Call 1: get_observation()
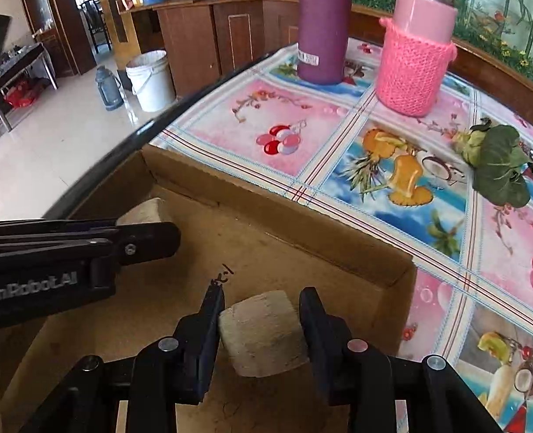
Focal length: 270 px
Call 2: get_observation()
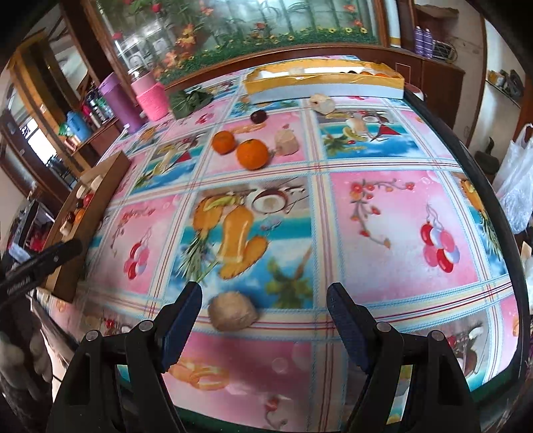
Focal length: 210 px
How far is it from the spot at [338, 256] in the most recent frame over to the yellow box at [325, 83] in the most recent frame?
0.295 m.
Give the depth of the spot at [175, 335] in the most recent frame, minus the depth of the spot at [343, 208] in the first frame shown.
-0.122 m.
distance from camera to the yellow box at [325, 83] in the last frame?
0.267 m.
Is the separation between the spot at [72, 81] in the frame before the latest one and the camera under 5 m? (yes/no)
Yes.
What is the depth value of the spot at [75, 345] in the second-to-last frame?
0.130 m.
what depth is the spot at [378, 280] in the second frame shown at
0.124 m.
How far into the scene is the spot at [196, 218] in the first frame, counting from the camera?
0.187 m.
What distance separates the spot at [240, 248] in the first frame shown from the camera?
0.172 m.
